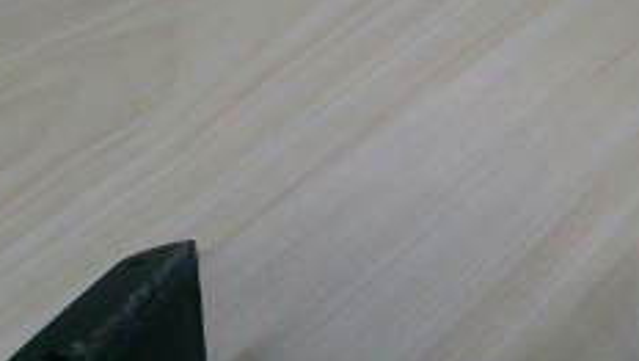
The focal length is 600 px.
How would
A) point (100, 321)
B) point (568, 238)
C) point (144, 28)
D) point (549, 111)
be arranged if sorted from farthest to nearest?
point (144, 28), point (549, 111), point (568, 238), point (100, 321)

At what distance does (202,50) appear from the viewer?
16.3cm

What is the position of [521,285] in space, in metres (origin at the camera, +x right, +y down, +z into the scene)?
(0.042, 0.021, 0.118)

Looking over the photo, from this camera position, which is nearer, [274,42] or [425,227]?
[425,227]

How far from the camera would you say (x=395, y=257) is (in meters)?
0.124

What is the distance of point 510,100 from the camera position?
146 millimetres

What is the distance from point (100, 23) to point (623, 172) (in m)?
0.139

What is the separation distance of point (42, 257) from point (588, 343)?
0.371 feet

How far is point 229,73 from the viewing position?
157 millimetres

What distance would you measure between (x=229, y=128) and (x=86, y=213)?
0.037 m

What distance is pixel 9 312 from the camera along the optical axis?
0.408 feet

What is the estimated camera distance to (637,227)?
0.123 m

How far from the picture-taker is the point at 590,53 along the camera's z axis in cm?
15.3

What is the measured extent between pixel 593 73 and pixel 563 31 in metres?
0.016

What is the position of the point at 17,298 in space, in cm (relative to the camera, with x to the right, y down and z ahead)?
(-6.1, 2.4, 12.6)

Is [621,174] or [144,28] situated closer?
[621,174]

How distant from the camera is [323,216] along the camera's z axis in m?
0.131

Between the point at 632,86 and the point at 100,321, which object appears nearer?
the point at 100,321

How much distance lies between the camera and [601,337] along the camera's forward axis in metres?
0.110

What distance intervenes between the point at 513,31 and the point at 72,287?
12.4 cm

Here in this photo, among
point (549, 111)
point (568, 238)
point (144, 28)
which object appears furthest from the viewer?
point (144, 28)

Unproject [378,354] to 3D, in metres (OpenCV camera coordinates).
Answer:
(0.012, 0.034, 0.113)

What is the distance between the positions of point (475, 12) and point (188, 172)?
8.8 cm
